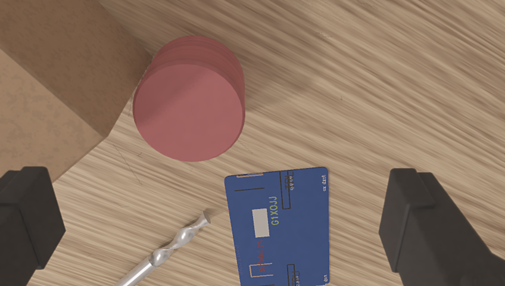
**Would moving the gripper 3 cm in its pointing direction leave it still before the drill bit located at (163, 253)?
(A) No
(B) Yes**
B

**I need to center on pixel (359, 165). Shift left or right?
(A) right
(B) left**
A

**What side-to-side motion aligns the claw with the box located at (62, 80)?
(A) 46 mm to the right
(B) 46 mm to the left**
B

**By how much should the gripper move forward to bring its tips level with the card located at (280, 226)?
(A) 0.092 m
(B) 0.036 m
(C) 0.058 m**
A

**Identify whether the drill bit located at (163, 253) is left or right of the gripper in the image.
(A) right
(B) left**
B

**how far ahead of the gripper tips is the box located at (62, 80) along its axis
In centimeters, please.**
2.5 cm

